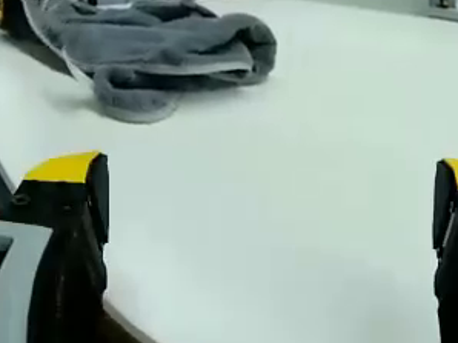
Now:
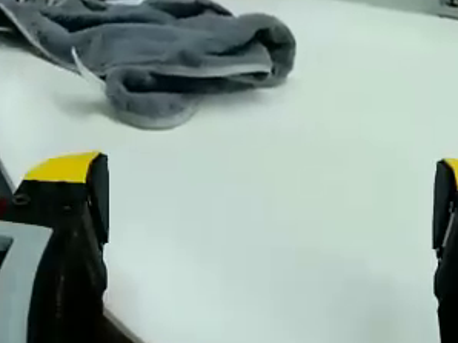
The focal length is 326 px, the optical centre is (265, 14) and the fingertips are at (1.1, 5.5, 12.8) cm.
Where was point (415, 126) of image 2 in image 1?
[406, 127]
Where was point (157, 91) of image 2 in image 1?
[141, 88]
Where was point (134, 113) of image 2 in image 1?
[119, 107]
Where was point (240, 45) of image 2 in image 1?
[221, 44]
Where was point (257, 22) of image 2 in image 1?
[238, 22]
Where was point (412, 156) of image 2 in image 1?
[406, 156]
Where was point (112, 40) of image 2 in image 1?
[100, 40]
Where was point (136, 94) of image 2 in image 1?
[121, 90]
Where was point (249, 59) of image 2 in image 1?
[230, 57]
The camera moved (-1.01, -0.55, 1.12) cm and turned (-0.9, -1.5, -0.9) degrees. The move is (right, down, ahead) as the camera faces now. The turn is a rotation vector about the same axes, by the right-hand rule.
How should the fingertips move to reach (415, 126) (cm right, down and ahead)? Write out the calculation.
Same point in image 1: (406, 127)
Lens distortion: too large to triangulate
Estimated depth ≈ 25.6 cm
Right of the camera ≈ 13.3 cm
Down from the camera ≈ 10.0 cm
Offset = (right, down, depth) − fingertips = (13.3, 10.0, 25.6) − (1.1, 5.5, 12.8) = (12.2, 4.5, 12.8) cm
Between the fingers? no
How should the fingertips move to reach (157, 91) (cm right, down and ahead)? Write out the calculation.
Same point in image 1: (141, 88)
Lens distortion: too large to triangulate
Estimated depth ≈ 25.8 cm
Right of the camera ≈ -9.1 cm
Down from the camera ≈ 6.5 cm
Offset = (right, down, depth) − fingertips = (-9.1, 6.5, 25.8) − (1.1, 5.5, 12.8) = (-10.2, 1.0, 13.0) cm
Between the fingers? no
